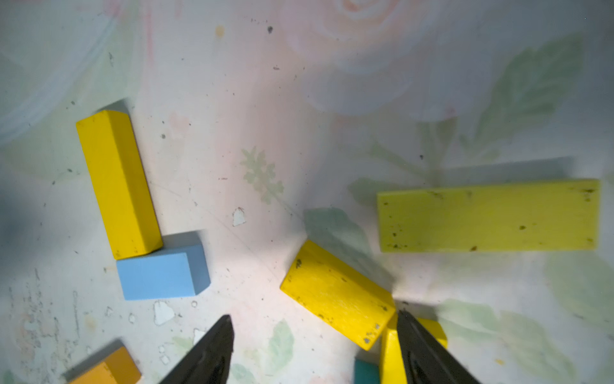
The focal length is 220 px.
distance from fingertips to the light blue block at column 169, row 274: 4.1 in
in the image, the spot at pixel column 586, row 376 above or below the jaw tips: below
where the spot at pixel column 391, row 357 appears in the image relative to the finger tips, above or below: below
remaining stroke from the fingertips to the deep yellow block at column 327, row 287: 0.9 in
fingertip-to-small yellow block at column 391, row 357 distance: 2.3 in
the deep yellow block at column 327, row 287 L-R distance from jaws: 0.4 in to the right
